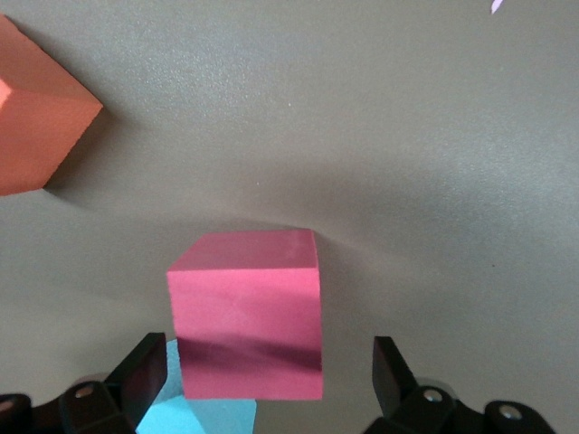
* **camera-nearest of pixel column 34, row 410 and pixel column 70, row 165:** pixel column 34, row 410
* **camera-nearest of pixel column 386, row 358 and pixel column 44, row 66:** pixel column 386, row 358
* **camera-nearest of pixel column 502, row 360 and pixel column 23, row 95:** pixel column 23, row 95
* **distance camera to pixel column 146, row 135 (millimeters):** 182
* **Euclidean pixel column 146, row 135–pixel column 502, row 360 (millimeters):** 243
